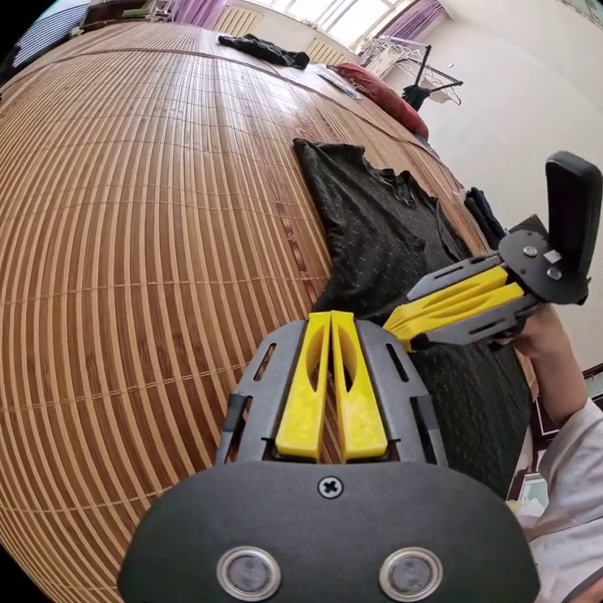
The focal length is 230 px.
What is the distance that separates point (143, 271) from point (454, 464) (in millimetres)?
415

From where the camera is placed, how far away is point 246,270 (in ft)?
0.67

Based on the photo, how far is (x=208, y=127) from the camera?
0.26 metres

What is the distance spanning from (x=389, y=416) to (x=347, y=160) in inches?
19.44

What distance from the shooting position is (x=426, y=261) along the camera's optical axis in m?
0.40

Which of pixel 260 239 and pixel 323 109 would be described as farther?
pixel 323 109

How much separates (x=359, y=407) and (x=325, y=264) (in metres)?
0.21

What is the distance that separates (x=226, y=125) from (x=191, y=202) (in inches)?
7.14

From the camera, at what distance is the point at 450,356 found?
30.6 centimetres

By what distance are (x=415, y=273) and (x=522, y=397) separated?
23.24 inches

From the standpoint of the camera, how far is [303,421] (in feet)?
0.22

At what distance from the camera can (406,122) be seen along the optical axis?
1.18 m

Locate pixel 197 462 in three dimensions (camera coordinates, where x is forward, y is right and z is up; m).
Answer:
(0.117, -0.070, -0.101)

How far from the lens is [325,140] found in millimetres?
421

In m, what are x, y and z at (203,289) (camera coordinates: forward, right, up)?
(0.175, -0.078, 0.010)

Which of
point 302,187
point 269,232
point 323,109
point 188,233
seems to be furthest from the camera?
point 323,109

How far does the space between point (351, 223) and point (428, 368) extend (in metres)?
0.23

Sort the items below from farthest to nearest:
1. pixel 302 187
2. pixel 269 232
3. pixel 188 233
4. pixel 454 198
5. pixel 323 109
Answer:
pixel 454 198 → pixel 323 109 → pixel 302 187 → pixel 269 232 → pixel 188 233

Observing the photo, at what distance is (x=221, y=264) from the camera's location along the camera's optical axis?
0.19 metres

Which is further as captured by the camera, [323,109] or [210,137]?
[323,109]

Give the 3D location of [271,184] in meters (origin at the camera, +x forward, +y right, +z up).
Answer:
(0.274, -0.041, 0.150)

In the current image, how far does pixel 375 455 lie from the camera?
0.06 m

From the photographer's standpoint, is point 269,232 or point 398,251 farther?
point 398,251
